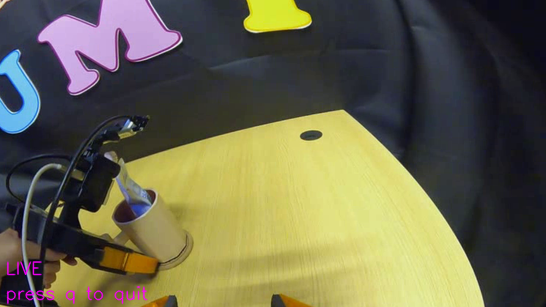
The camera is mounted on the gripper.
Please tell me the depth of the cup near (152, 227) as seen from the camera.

It's 259 millimetres away.

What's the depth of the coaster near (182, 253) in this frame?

Depth: 290 millimetres.

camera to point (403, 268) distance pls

About 210 millimetres.

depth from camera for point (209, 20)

470 millimetres.

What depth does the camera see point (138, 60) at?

It's roughly 489 millimetres from the lens.

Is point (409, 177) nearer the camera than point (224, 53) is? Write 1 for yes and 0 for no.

1

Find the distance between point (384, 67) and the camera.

Around 580 millimetres.

